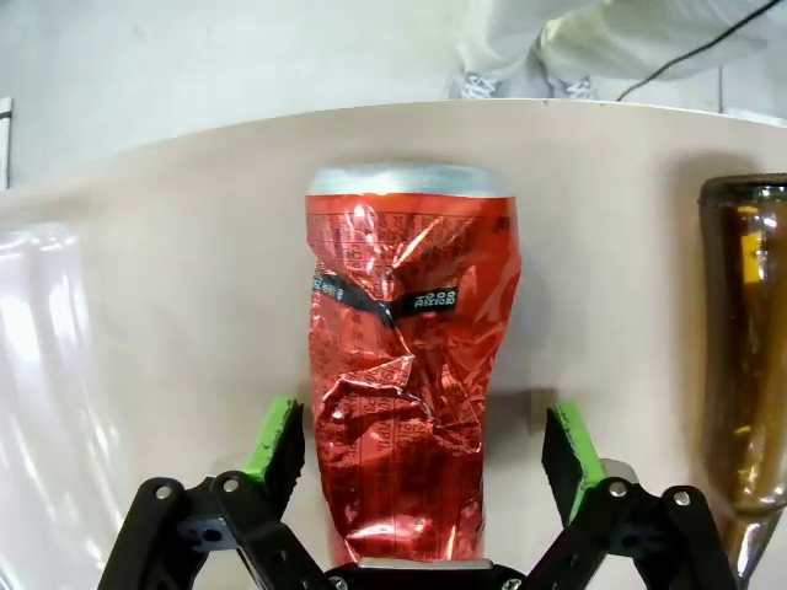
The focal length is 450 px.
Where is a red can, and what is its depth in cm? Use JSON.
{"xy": [401, 369], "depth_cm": 9.9}
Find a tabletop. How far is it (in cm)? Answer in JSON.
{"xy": [185, 245], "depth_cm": 13.9}
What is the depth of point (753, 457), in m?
0.11
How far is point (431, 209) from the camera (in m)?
0.09
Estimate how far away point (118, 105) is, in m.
0.93
